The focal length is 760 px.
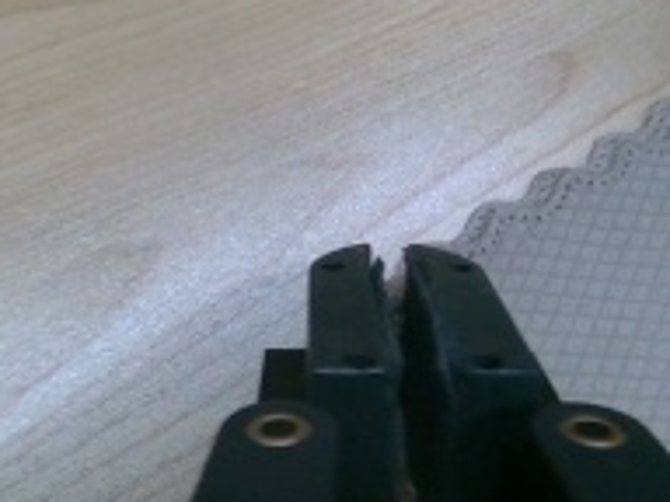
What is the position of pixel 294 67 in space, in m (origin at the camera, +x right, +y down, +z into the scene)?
(-0.007, -0.032, 0.133)

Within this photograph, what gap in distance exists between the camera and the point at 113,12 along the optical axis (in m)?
0.133

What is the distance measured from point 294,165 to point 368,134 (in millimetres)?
14

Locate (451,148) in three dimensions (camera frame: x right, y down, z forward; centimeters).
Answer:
(2.0, -1.7, 13.0)

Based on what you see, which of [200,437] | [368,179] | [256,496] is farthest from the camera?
[368,179]

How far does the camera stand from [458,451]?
7.4 centimetres

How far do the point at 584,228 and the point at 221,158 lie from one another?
0.189ft

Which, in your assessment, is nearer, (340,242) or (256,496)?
(256,496)

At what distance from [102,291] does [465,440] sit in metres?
0.062

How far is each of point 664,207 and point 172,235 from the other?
77mm

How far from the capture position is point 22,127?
0.399 feet

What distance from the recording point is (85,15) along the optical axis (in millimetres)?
132

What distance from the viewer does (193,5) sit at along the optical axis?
0.446 feet

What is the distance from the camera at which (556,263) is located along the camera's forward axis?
107mm

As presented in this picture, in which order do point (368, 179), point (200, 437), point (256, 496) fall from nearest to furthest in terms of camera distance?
point (256, 496)
point (200, 437)
point (368, 179)

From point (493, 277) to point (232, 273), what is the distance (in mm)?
39

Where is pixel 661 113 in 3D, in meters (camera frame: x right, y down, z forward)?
(0.059, -0.025, 0.139)

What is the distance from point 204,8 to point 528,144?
0.062 meters

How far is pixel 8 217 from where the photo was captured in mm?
115

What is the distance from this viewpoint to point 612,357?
10.1cm

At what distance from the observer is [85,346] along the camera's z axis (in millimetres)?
108

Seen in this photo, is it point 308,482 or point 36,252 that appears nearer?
point 308,482
